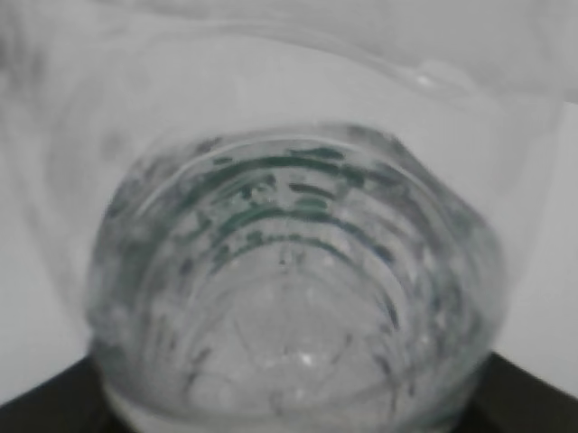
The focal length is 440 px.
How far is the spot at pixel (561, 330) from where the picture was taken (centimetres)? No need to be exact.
about 19 cm
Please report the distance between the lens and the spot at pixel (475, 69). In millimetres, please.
about 392 mm
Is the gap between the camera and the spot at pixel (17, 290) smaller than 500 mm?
yes
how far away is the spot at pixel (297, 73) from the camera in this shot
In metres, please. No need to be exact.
about 0.41 m
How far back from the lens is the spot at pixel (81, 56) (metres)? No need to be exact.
about 0.44 m
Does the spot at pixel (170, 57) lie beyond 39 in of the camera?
no
